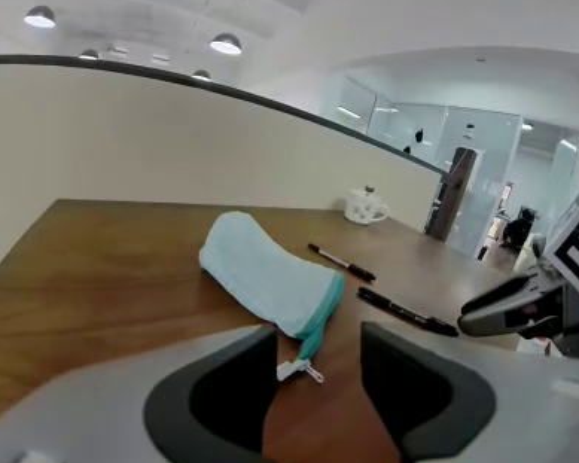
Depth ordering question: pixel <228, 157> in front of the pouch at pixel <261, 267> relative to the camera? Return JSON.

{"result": false}

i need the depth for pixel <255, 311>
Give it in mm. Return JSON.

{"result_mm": 223}

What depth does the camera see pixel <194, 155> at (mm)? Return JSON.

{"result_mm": 470}

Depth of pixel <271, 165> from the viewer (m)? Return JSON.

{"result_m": 0.570}

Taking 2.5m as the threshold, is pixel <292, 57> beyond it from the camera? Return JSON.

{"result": true}

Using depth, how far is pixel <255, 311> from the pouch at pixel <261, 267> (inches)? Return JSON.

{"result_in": 2.1}

